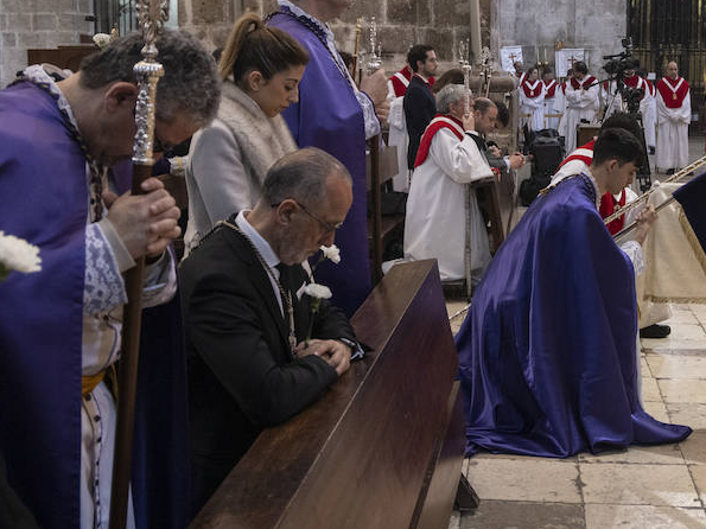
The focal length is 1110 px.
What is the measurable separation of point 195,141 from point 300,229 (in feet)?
3.29

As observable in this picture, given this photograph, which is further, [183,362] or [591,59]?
[591,59]

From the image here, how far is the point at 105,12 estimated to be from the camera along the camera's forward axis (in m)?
19.6

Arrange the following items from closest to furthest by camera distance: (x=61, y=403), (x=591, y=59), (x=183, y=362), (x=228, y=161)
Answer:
(x=61, y=403)
(x=183, y=362)
(x=228, y=161)
(x=591, y=59)

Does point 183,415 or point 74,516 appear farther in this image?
point 183,415

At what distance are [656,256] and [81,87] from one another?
3503 mm

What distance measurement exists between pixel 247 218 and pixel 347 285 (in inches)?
50.0

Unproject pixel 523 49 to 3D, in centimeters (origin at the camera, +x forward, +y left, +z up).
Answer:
(1773, -280, 353)

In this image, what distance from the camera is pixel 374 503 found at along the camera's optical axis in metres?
2.39

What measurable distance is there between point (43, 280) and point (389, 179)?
567 centimetres

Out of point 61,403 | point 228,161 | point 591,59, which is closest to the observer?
point 61,403

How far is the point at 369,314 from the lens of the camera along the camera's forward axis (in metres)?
3.25

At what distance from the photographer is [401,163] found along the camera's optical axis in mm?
8775

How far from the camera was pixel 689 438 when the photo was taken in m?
4.64

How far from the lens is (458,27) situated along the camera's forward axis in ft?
26.1

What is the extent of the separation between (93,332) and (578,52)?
16.3 m

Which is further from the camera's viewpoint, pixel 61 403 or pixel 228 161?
pixel 228 161

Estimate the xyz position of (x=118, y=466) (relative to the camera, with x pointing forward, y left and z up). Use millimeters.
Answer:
(2086, 420, -360)

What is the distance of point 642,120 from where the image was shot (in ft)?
48.1

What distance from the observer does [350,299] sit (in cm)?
391

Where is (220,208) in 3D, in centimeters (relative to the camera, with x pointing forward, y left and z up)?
(349, 41, 18)

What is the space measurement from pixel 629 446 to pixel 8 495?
3.33 meters

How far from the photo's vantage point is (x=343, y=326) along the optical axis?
284 centimetres
